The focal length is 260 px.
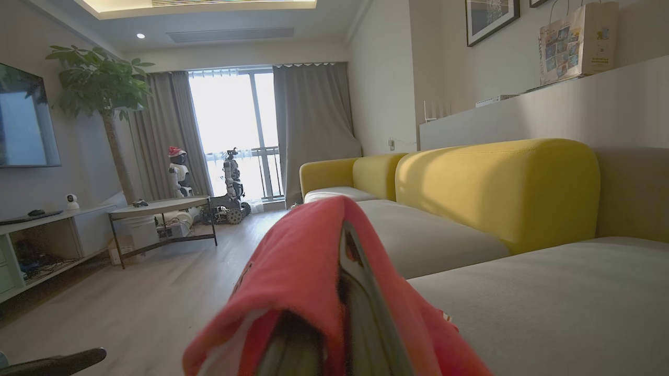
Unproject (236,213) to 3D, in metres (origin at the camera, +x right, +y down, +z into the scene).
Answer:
(-1.224, 0.340, 3.284)

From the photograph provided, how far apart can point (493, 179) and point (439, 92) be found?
1415 mm

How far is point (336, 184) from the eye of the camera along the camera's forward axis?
9.922 ft

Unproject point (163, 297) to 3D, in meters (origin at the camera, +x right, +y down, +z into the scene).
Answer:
(-0.982, 0.644, 1.487)

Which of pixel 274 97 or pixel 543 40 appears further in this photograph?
pixel 274 97

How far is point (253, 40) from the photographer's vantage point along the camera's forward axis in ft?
11.889

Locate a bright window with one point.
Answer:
(229, 120)

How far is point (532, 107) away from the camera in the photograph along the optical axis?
3.568 ft

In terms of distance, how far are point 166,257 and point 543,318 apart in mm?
2575

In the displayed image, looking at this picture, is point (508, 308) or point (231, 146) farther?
point (231, 146)

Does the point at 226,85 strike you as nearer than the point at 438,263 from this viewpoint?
No

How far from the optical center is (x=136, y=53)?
11.046 feet

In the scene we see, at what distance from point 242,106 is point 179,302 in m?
3.086

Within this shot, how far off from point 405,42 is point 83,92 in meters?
2.953

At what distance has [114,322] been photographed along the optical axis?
1.266 m

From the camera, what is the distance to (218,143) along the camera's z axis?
3743 mm

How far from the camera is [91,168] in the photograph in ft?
8.011

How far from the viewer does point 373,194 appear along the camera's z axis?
7.470 feet
